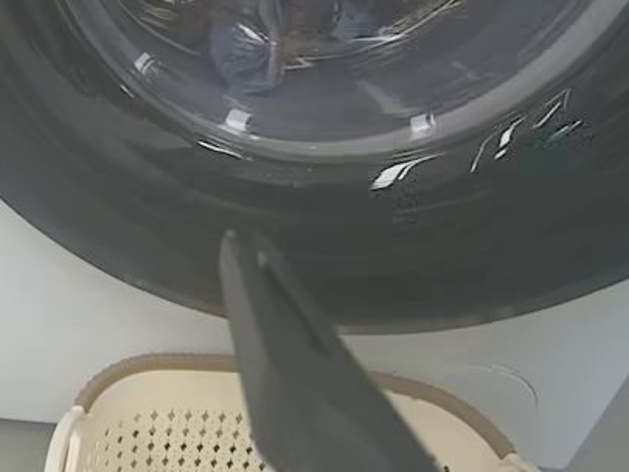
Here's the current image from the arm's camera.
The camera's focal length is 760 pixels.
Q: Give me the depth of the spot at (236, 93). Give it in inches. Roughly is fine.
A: The camera is 19 inches from the spot at (236, 93).
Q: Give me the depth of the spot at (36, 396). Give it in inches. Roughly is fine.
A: The camera is 23 inches from the spot at (36, 396).
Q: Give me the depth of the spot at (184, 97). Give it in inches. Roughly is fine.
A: The camera is 18 inches from the spot at (184, 97).
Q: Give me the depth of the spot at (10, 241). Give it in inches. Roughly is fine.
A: The camera is 19 inches from the spot at (10, 241).
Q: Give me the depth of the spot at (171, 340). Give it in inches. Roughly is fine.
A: The camera is 22 inches from the spot at (171, 340).
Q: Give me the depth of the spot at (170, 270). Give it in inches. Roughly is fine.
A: The camera is 19 inches from the spot at (170, 270).
